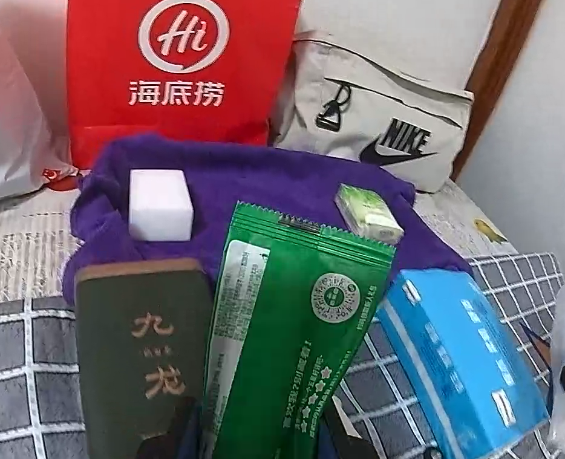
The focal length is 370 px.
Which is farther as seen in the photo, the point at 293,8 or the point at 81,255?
the point at 293,8

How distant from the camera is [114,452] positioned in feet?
0.40

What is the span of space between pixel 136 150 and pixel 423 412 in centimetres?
36.4

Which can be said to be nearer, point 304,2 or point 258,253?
point 258,253

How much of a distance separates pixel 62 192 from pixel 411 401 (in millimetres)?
378

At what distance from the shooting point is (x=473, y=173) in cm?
76.4

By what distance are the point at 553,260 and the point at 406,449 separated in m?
0.47

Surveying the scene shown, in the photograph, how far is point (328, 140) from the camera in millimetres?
456

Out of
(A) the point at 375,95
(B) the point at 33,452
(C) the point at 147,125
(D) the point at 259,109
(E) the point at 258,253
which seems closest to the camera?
(E) the point at 258,253

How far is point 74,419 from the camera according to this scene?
171 mm

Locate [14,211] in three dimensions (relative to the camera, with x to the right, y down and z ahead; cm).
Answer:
(-25.8, -3.3, 29.6)

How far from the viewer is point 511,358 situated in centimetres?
23.9

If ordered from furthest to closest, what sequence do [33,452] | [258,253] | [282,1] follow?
[282,1] > [33,452] > [258,253]

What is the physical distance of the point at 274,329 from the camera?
0.10 m

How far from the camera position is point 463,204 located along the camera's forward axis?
1.980 feet

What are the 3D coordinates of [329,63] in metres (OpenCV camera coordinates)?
(0.060, -0.210, 0.432)

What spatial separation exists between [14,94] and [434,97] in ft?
1.74

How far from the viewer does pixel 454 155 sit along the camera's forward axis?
1.828 feet

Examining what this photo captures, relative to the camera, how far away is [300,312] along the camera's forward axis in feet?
0.32

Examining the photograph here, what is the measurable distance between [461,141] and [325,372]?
57.7 cm

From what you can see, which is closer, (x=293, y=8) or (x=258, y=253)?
(x=258, y=253)

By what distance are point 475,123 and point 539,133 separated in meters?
0.15

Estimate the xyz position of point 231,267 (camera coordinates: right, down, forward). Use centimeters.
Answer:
(-1.3, 1.0, 9.9)
